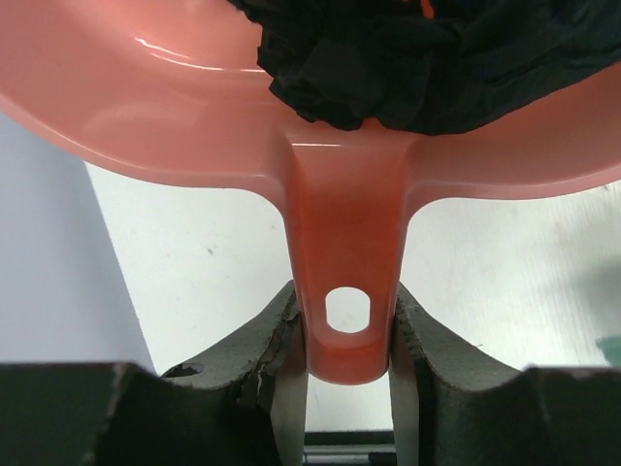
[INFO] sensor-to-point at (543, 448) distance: 0.029 metres.
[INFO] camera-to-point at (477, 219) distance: 0.403 metres.
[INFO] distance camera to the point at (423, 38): 0.068 metres.
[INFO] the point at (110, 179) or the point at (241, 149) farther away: The point at (110, 179).
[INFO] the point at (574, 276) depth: 0.373 metres.
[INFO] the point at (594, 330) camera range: 0.374 metres.
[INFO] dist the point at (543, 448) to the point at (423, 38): 0.062 metres.
